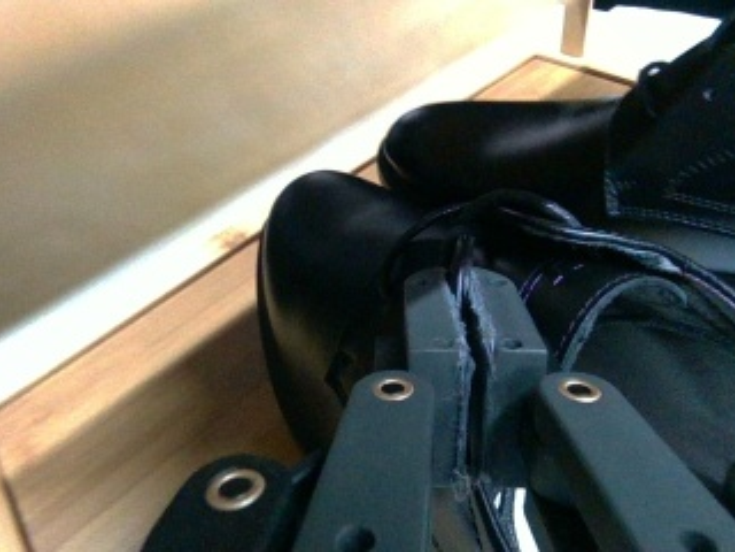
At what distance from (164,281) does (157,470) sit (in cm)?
11.5

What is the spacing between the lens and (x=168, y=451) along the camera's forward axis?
0.227 m

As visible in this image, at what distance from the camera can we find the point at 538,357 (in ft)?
0.252

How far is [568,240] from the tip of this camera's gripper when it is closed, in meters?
0.046

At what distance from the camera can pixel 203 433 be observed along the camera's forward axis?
229 millimetres

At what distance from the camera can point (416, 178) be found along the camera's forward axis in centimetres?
24.7

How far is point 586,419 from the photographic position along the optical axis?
0.209 feet

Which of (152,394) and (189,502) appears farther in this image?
(152,394)

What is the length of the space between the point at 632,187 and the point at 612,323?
0.196 feet

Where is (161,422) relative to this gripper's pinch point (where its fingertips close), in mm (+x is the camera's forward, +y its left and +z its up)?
(125, 114, -60)

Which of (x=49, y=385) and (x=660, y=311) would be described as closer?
(x=660, y=311)

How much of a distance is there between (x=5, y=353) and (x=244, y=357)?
13.9 cm

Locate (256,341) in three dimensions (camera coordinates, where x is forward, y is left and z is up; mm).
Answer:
(258, 56, -33)

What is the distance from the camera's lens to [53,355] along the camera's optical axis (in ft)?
0.913

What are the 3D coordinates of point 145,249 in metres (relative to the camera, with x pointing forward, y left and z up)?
(0.355, 0.151, 0.018)

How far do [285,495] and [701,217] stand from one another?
0.157 metres

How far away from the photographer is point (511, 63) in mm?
397

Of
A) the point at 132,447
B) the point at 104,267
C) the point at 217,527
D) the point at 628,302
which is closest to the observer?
the point at 217,527

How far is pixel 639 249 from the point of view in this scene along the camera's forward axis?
0.413 feet

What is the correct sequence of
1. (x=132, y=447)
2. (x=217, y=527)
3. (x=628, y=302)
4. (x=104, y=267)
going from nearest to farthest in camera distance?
(x=217, y=527), (x=628, y=302), (x=132, y=447), (x=104, y=267)

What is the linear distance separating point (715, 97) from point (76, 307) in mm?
324

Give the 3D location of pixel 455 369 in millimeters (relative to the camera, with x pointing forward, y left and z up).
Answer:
(80, -14, -15)

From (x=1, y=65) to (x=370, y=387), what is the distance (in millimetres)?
295

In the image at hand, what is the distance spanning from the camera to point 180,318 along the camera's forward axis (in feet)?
0.912

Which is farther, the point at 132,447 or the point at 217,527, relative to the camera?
the point at 132,447

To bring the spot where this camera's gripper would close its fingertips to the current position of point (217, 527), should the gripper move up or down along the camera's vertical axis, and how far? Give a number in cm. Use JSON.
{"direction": "down", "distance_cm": 1.8}

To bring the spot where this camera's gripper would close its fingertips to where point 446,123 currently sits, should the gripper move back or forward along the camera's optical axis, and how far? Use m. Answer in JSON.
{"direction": "forward", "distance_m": 0.137}
